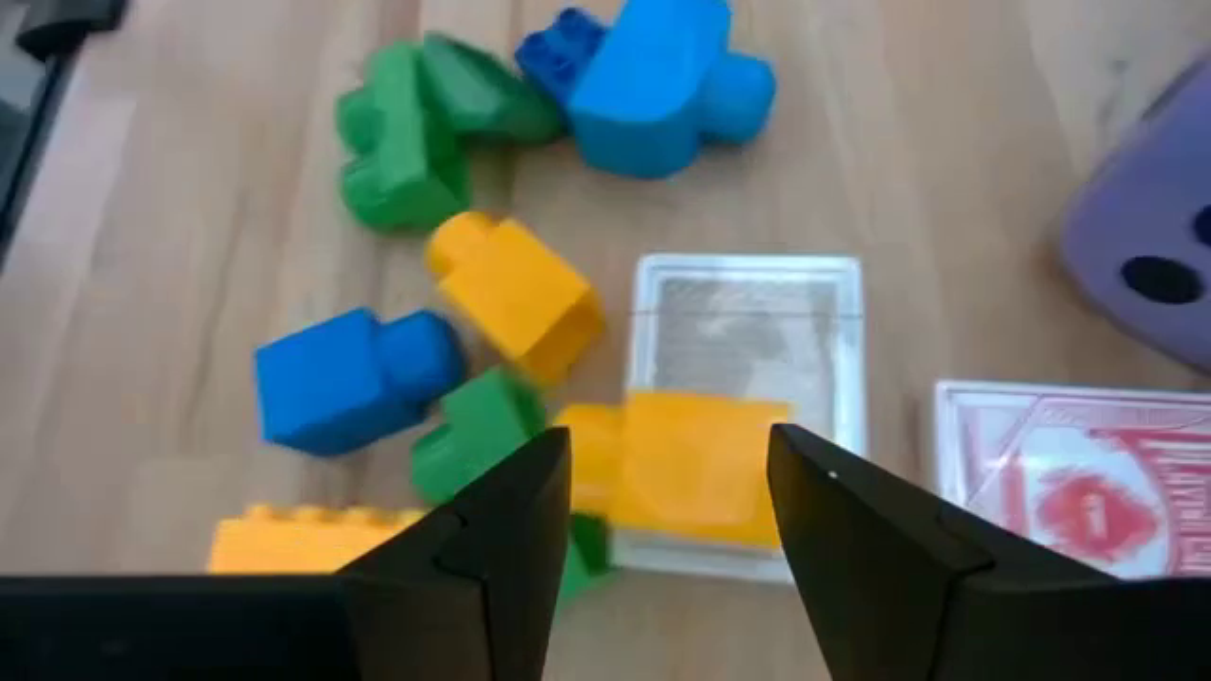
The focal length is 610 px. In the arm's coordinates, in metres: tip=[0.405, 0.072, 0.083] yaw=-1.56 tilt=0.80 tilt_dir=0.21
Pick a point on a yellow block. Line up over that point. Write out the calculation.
Yellow block: pixel (684, 464)
Spot straight below the gripper: (682, 480)
Offset right in the image ≈ 0.000 m
Offset up in the image ≈ 0.004 m
Image right, in the arm's axes = (cos(yaw), sin(yaw)) = (cos(-1.56), sin(-1.56)) = (0.011, -1.000)
Image up, in the arm's axes = (-sin(yaw), cos(yaw)) = (1.000, 0.011)
Move = offset right × image right + offset up × image up = 0.000 × (0.011, -1.000) + 0.004 × (1.000, 0.011) = (0.004, 0.000) m
Goal = tip + move = (0.405, 0.072) + (0.004, 0.000) = (0.409, 0.072) m
Distance to move = √(0.004² + 0.000²) = 0.004 m
Lined up to begin with (within 0.02 m)? 0.004 < 0.02, so yes
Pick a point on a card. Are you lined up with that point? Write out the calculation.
Card: pixel (748, 331)
Spot straight below the gripper: (682, 480)
Offset right in the image ≈ 0.019 m
Offset up in the image ≈ 0.048 m
Image right, in the arm's axes = (cos(yaw), sin(yaw)) = (cos(-1.56), sin(-1.56)) = (0.011, -1.000)
Image up, in the arm's axes = (-sin(yaw), cos(yaw)) = (1.000, 0.011)
Move = offset right × image right + offset up × image up = 0.019 × (0.011, -1.000) + 0.048 × (1.000, 0.011) = (0.048, -0.018) m
Goal = tip + move = (0.405, 0.072) + (0.048, -0.018) = (0.453, 0.054) m
Distance to move = √(0.048² + (-0.018)²) = 0.051 m
Lined up (within 0.02 m)? 0.051 ≥ 0.02, so no
